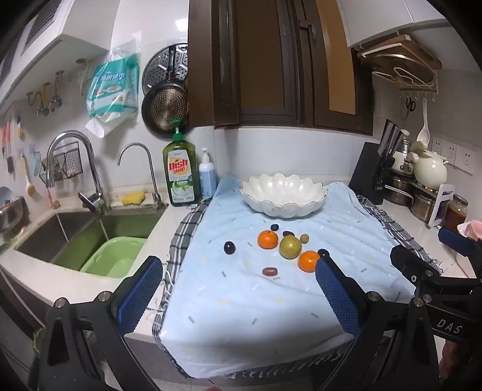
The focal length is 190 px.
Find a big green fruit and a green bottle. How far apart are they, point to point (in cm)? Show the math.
Big green fruit: pixel (290, 244), depth ≈ 36.0 cm
Green bottle: pixel (178, 154), depth ≈ 55.1 cm
Gap across the image ≈ 38.3 cm
Depth gap = 55.1 − 36.0 = 19.1 cm
Distance = √(gap across the image² + depth gap²) = √(38.3² + 19.1²) = 42.8 cm
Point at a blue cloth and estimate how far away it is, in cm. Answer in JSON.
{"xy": [231, 318], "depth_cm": 24.6}
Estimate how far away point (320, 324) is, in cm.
21.6
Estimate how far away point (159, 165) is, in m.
0.679
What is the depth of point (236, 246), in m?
0.416
